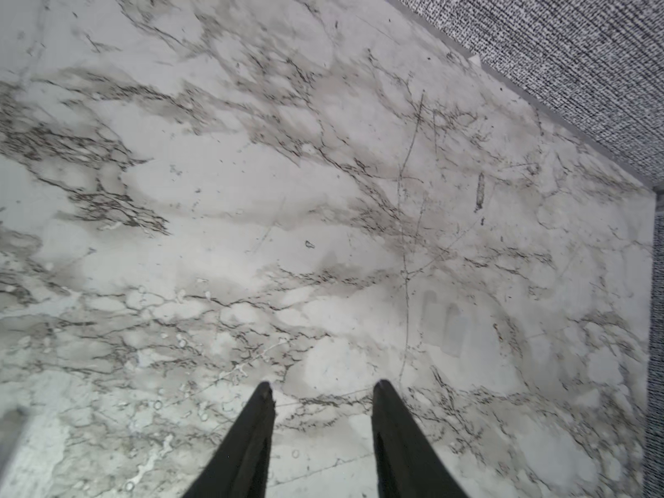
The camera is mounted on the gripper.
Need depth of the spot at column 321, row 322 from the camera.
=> approximately 9.4 in
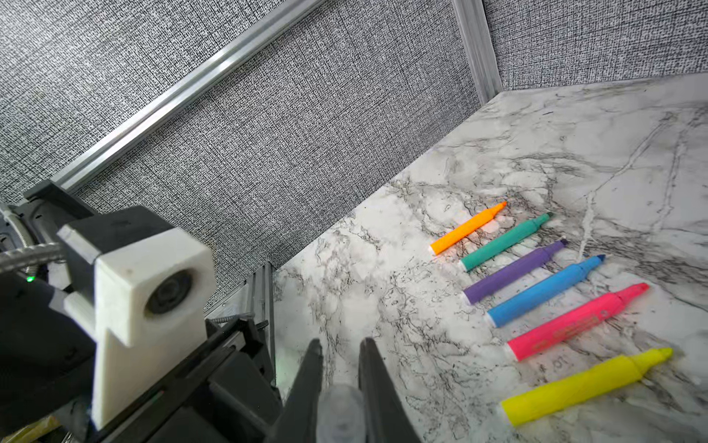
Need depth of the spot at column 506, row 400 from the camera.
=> approximately 7.7 in
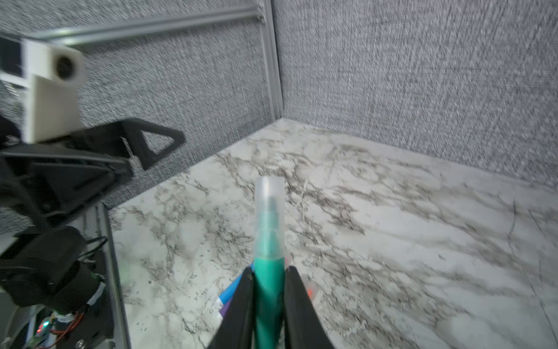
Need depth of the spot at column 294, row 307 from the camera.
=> approximately 2.7 in
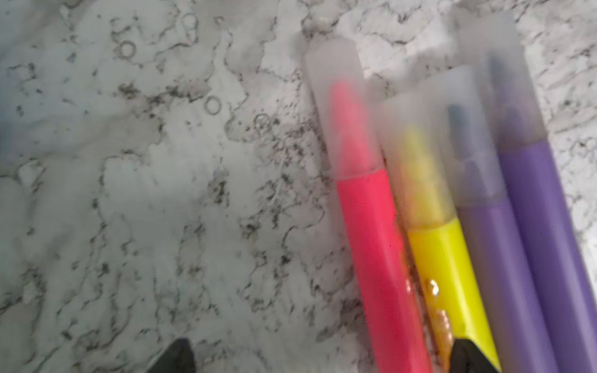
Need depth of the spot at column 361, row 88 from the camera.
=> approximately 4.6 in
